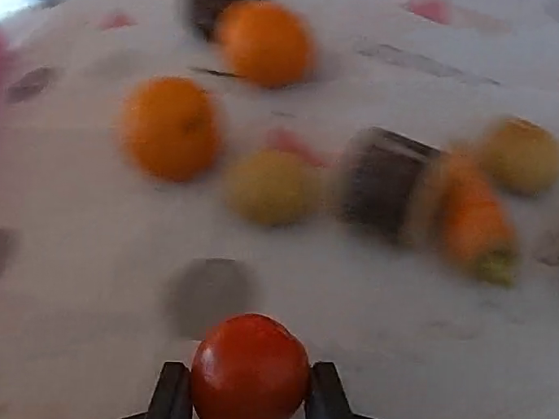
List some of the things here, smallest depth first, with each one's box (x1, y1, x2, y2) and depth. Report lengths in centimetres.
1. orange carrot: [441, 152, 518, 286], 13.1 cm
2. small black cylinder: [339, 128, 441, 245], 13.8 cm

